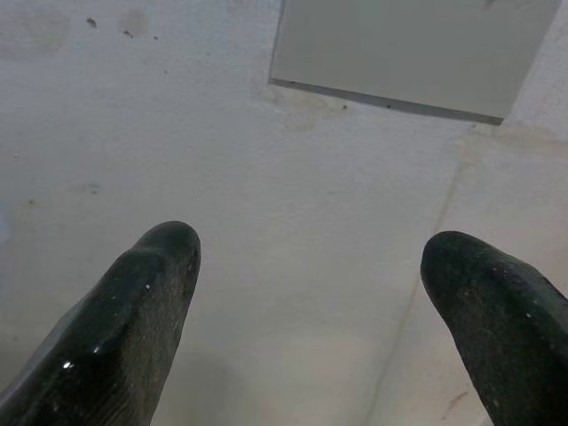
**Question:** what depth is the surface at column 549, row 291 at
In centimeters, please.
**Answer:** 6.8 cm

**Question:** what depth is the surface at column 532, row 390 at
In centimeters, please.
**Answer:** 6.2 cm

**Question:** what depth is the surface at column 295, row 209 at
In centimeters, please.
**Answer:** 47.7 cm

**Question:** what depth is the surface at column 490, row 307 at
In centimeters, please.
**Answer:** 7.3 cm

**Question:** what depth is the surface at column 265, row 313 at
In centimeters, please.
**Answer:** 55.8 cm

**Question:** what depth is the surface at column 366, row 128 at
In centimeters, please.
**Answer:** 43.2 cm

